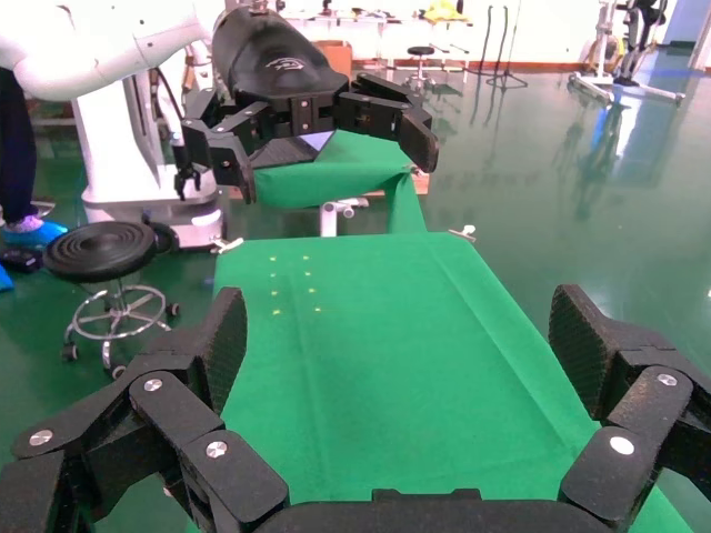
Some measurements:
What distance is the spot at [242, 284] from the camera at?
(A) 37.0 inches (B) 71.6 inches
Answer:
(A) 37.0 inches
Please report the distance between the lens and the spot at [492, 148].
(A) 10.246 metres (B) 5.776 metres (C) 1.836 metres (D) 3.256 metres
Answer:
(D) 3.256 metres
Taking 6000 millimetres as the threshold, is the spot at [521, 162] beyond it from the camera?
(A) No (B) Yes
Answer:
(A) No
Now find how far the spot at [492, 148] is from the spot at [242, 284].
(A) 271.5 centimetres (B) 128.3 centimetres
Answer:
(A) 271.5 centimetres
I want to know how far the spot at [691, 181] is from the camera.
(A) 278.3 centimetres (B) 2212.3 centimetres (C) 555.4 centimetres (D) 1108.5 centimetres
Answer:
(A) 278.3 centimetres
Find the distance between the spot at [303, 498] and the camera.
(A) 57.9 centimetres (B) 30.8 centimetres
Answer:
(A) 57.9 centimetres
